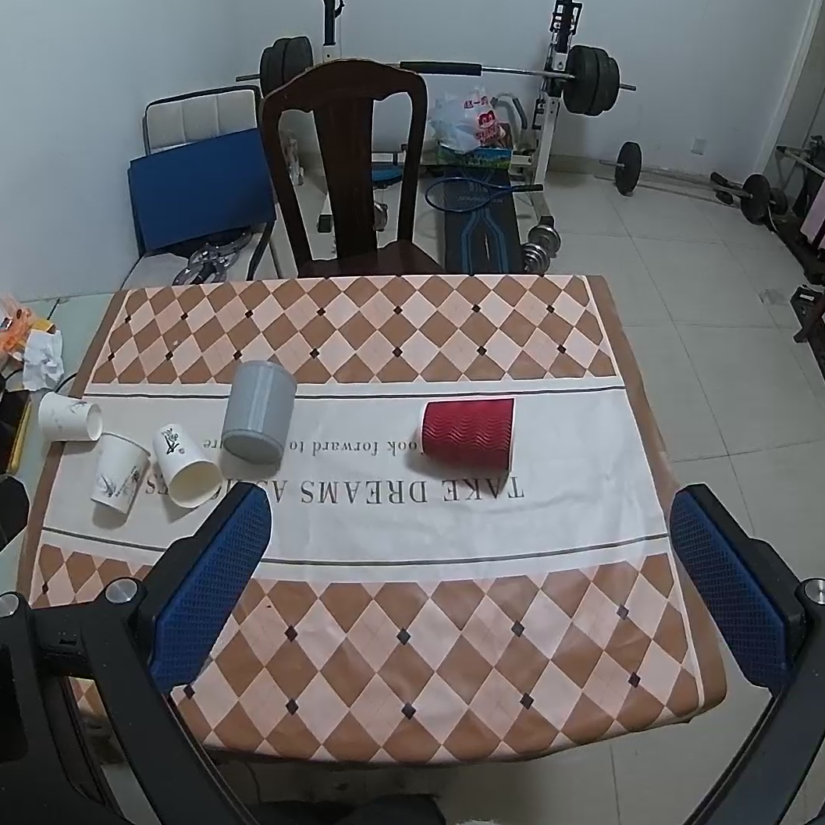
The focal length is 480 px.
| the red ribbed cup physical width | 94 millimetres. |
| depth reading for the red ribbed cup | 475 millimetres. |
| the grey ribbed mug depth | 464 millimetres. |
